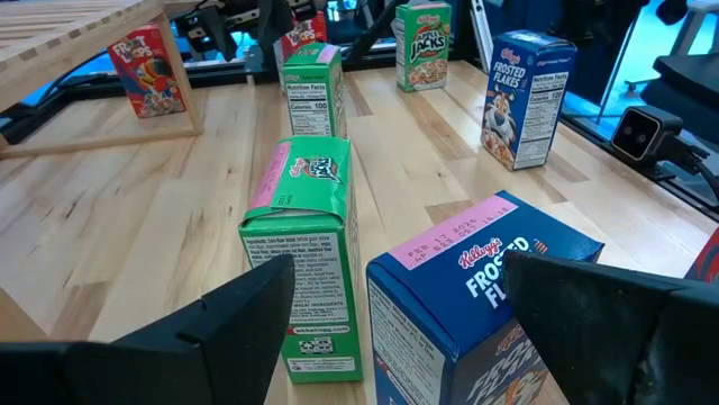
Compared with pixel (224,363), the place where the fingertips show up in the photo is higher.
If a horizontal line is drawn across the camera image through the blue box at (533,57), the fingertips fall below it.
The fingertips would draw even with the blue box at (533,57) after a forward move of 25.3 centimeters.
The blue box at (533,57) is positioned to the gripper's right.
